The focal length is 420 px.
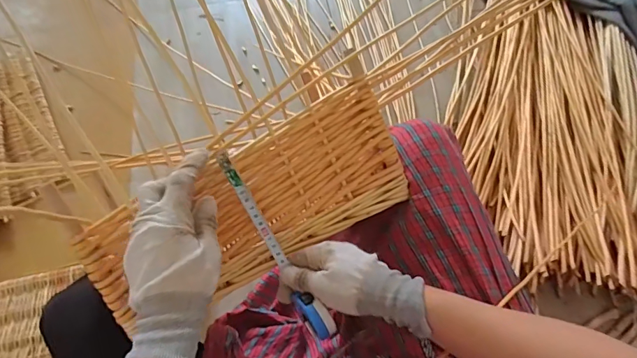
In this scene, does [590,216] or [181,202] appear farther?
[590,216]

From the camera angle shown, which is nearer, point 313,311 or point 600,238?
point 313,311

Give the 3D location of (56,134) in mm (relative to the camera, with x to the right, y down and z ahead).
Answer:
(-679, -115, 1083)

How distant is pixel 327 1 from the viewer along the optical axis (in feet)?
4.157

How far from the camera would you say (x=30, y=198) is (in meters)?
1.013

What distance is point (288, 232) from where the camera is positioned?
49.5cm

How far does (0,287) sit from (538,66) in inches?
52.69

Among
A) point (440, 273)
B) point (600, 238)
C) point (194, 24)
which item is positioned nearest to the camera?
point (440, 273)

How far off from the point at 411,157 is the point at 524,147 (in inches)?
21.13

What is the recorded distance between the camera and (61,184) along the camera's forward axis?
105.1 cm

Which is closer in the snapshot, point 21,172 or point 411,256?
point 411,256

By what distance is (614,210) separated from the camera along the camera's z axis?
81.8 cm

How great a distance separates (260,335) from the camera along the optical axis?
74.6cm

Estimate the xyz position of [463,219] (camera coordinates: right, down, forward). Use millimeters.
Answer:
(173, 48, 500)

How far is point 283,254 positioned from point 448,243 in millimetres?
194

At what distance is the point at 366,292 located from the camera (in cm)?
40.4

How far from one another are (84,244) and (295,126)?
10.00 inches

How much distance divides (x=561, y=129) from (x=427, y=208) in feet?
2.052

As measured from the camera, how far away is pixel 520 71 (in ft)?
3.420

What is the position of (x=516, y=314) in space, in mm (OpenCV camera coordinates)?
(181, 124, 383)

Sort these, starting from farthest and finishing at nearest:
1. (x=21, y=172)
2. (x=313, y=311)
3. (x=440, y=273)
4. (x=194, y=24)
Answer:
(x=194, y=24) → (x=21, y=172) → (x=440, y=273) → (x=313, y=311)

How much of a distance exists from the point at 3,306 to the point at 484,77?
4.024 ft

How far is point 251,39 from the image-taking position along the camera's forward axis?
128.7 cm
